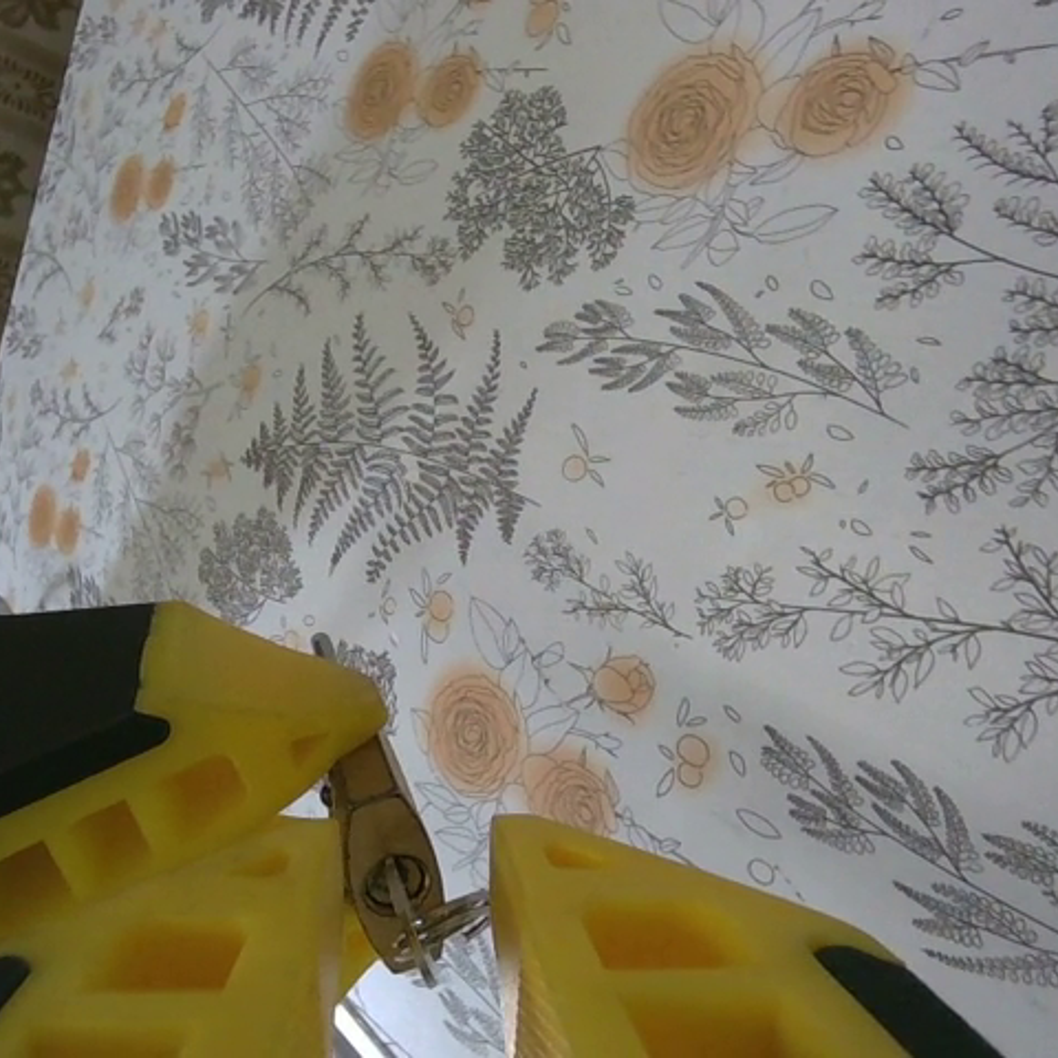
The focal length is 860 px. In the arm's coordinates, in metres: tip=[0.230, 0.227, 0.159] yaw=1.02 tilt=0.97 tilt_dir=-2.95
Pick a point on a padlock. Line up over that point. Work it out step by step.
Padlock: pixel (382, 812)
Where the gripper would land: (863, 774)
Error right in the image: about -0.019 m
Error up in the image: about 0.002 m
Image right, in the arm's axes = (cos(yaw), sin(yaw)) = (cos(1.02), sin(1.02)) = (0.523, 0.852)
Image up, in the arm's axes = (-sin(yaw), cos(yaw)) = (-0.852, 0.523)
Move = error right * image right + error up * image up = -0.019 * (0.523, 0.852) + 0.002 * (-0.852, 0.523) = (-0.012, -0.015) m
New position = tip + move = (0.230, 0.227) + (-0.012, -0.015) = (0.218, 0.212) m
Length of the move = sqrt((-0.012)^2 + (-0.015)^2) = 0.019 m
Lined up before moving (within 0.02 m)? 0.019 < 0.02, so yes
